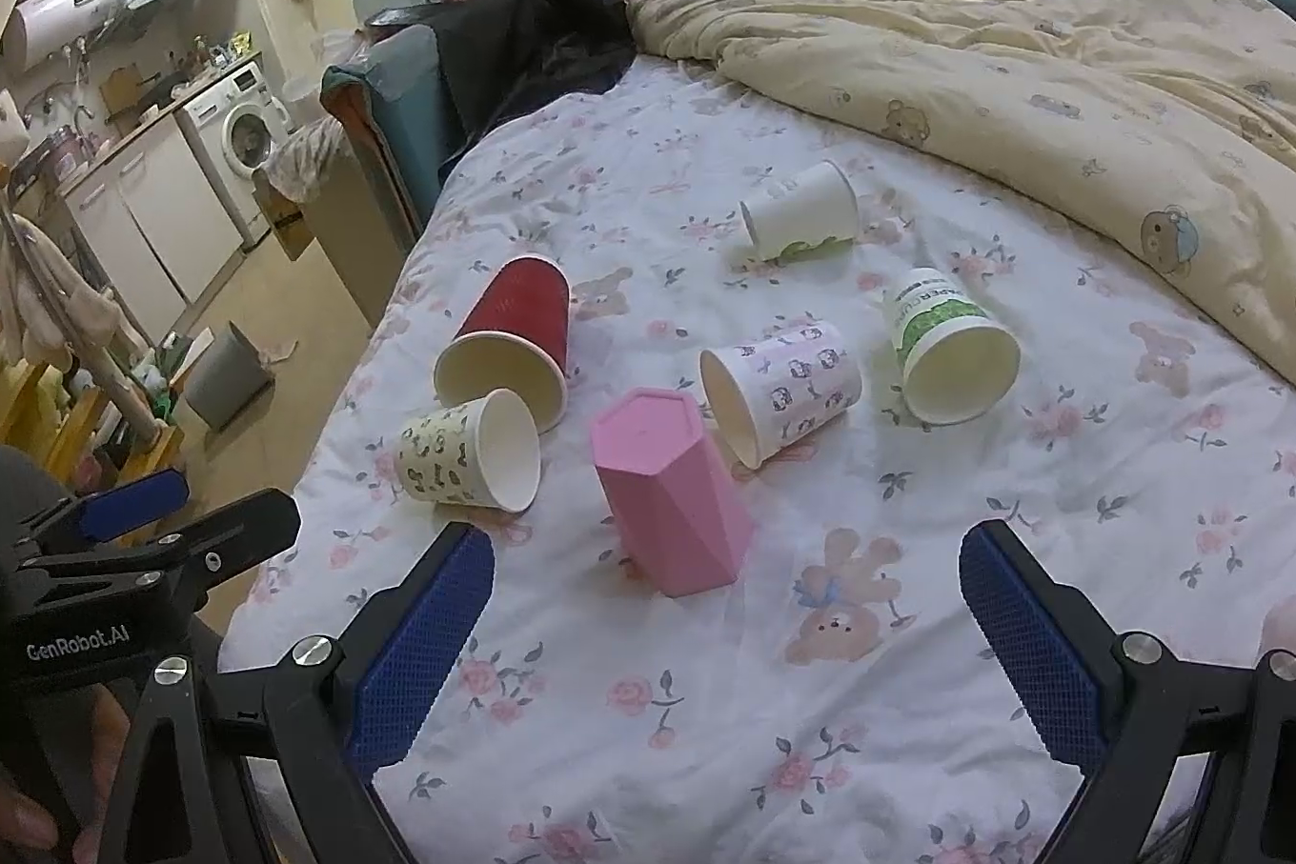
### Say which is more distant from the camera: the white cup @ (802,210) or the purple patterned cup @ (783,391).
The white cup is more distant.

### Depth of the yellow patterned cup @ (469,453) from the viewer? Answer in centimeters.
Looks like 28.5 centimeters.

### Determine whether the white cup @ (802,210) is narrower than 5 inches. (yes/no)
Yes

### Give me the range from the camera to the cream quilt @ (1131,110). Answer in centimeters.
Around 44.8 centimeters.

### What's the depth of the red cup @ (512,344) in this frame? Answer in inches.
That's 12.8 inches.

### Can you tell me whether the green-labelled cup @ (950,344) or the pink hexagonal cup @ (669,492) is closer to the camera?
Should be the pink hexagonal cup.

